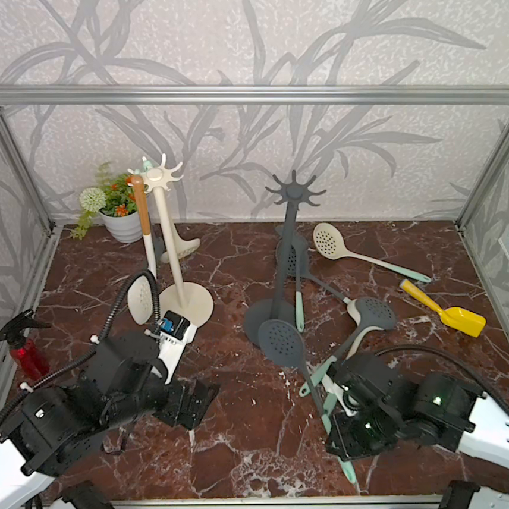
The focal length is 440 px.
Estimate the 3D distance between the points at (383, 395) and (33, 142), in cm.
96.9
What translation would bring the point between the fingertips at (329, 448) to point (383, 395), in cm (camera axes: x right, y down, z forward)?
3.7, -14.0, -16.5
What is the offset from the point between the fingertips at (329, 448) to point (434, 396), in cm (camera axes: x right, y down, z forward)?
8.3, -15.2, -20.8
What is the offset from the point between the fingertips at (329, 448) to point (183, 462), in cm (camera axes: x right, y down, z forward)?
-25.7, 6.8, 9.5
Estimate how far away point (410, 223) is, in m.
1.240
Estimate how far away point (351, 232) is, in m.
1.215
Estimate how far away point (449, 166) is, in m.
1.139
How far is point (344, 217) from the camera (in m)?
1.276
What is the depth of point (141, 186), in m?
0.734
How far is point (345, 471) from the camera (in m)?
0.695
